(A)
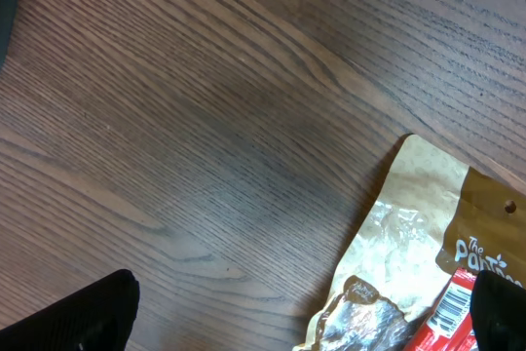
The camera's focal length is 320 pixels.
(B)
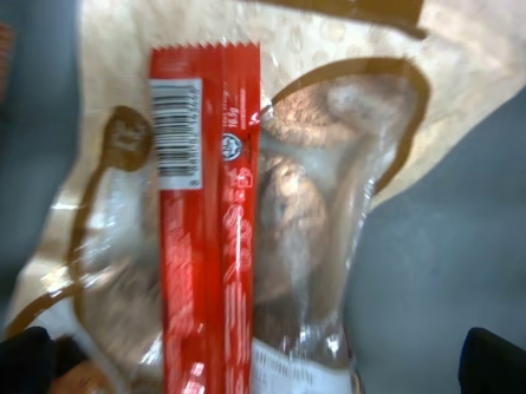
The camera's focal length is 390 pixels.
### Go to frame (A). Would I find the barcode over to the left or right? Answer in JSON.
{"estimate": "right"}

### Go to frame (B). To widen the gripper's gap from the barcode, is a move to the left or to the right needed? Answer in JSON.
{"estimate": "right"}

